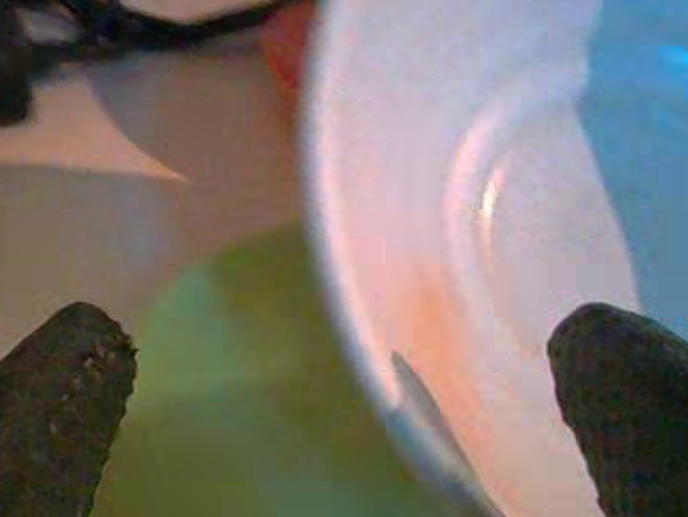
If you measured straight from the spot at 505,249 to the spot at 461,48 with a ruler, what would you get? A rough figure will do. Reply in plain English. Looks like 4 cm.
If I'm looking through this camera, how far away is the spot at 682,116? A rough figure will do. Reply in plain English. Around 17 cm.
What's the straight distance from the spot at 527,58 over to the spot at 659,485? A rough figure will do. Reply in plain English. About 11 cm, straight-line.
Can you measure the spot at 676,204 to the spot at 593,62? A rough figure will do. Reply in plain English. The distance is about 4 cm.
Which one's further back, the spot at 659,485 or the spot at 505,249? Reply in plain English. The spot at 505,249 is deeper.
